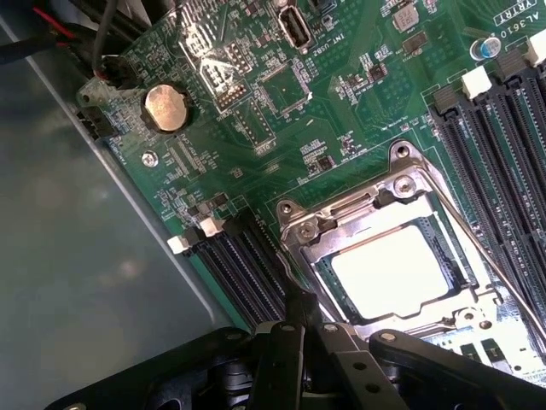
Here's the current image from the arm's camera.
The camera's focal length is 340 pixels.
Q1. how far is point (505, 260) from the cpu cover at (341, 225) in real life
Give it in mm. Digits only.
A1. 71

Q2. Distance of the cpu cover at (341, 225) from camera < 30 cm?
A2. Yes

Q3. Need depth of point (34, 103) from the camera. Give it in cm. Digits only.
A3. 14.0

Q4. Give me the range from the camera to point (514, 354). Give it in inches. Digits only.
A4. 6.3

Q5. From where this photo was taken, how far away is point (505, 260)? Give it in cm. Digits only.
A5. 14.2

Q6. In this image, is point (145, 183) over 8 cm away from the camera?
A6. Yes

